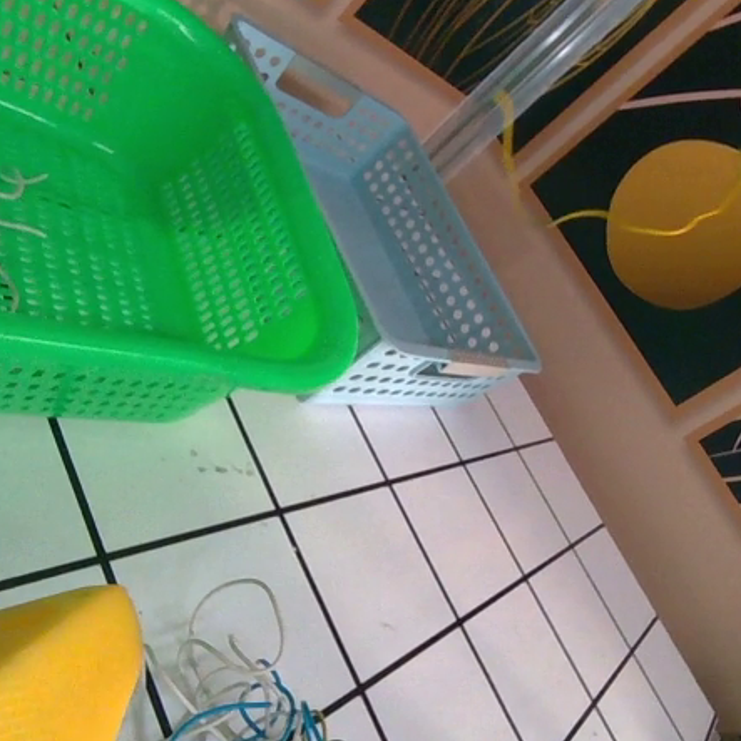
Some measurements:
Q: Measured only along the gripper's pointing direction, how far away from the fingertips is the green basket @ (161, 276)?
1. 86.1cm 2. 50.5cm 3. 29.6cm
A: 3
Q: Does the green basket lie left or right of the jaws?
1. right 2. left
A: 2
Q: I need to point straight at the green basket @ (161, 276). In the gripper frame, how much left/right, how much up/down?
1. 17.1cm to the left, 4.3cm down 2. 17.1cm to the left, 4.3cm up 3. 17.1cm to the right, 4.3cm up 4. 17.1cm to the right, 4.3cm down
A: 1
